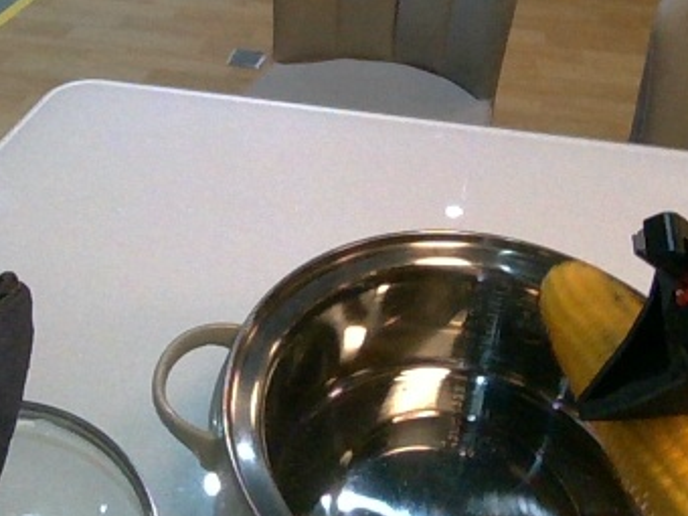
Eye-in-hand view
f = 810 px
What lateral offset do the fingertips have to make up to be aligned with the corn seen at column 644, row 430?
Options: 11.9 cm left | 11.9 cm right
11.9 cm right
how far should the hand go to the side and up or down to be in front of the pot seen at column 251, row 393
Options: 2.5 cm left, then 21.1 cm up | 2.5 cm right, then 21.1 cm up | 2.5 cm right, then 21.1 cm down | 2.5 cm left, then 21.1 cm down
2.5 cm left, then 21.1 cm down
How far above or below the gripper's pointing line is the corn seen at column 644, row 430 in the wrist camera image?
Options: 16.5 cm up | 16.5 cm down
16.5 cm down
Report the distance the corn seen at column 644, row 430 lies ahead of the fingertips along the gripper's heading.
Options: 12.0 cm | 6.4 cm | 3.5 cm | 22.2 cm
12.0 cm
